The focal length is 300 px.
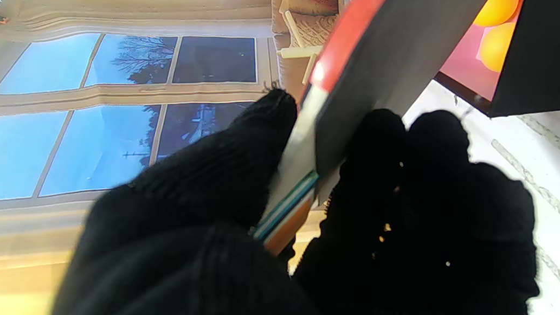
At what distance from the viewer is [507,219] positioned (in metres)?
0.08

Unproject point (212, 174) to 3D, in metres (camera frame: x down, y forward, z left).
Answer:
(0.004, 0.069, 0.015)

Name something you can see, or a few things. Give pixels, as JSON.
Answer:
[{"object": "bat", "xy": [384, 37]}]

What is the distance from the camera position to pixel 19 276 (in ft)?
1.60

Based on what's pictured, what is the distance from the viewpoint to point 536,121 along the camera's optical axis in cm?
23.2

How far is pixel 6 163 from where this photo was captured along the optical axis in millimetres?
626

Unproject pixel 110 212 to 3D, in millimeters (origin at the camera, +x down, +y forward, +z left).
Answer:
(11, 63, 34)

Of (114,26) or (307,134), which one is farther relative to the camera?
(114,26)

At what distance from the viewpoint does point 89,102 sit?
28.92 inches

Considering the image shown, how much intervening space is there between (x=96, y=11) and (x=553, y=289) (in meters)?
1.22

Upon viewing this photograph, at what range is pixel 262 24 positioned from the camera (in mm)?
975

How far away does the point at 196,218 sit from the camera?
65 mm

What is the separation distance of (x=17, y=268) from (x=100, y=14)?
791 mm

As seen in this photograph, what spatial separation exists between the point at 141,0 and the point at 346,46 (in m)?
1.13

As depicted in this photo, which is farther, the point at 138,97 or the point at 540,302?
the point at 138,97

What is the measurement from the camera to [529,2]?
15.5cm

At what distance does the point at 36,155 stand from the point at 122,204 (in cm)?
74.2

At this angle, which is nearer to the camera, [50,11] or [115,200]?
[115,200]
